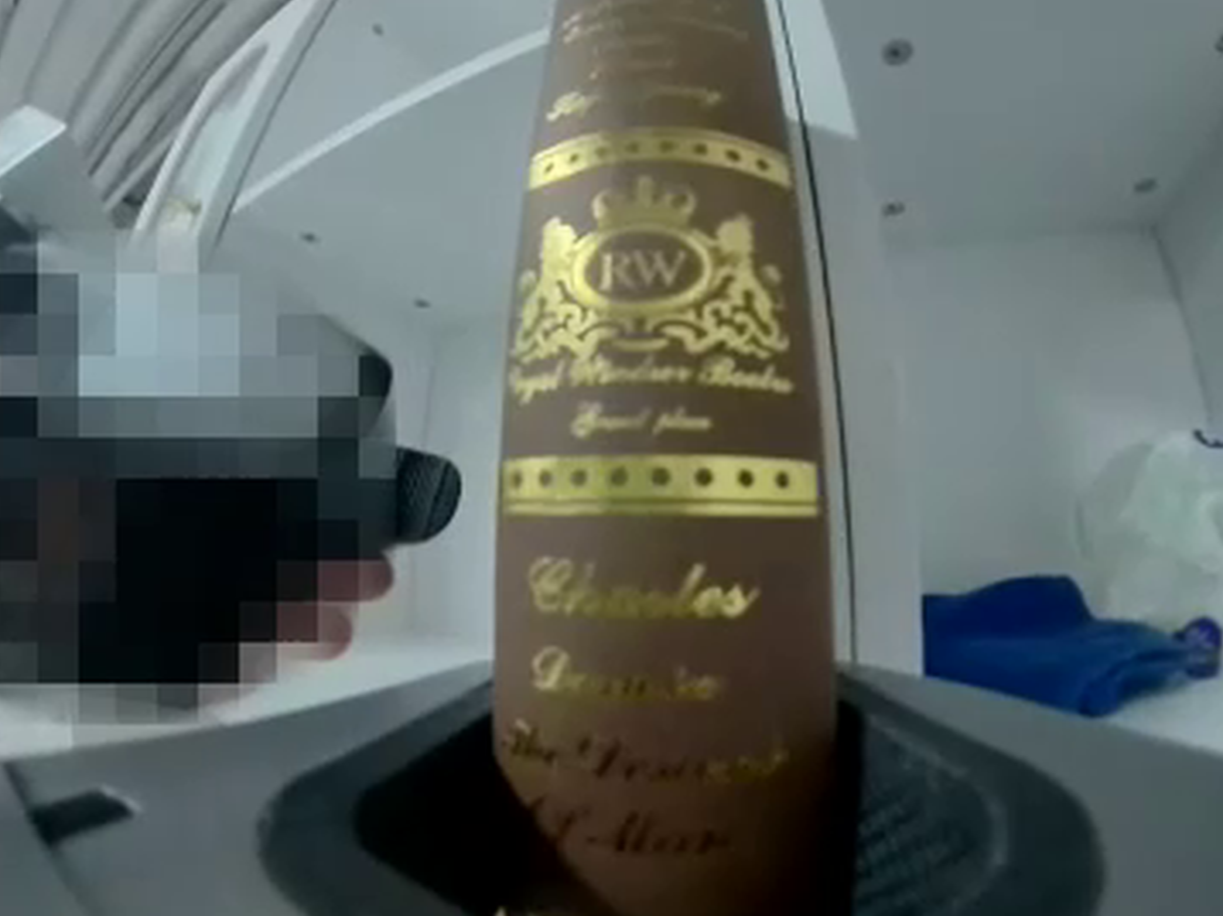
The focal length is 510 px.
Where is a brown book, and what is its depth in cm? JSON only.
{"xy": [664, 664], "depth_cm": 6.6}
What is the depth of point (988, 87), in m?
0.217
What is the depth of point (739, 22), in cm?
9.9
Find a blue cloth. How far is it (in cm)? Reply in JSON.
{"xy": [1019, 634], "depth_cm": 18.4}
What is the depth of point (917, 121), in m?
0.246
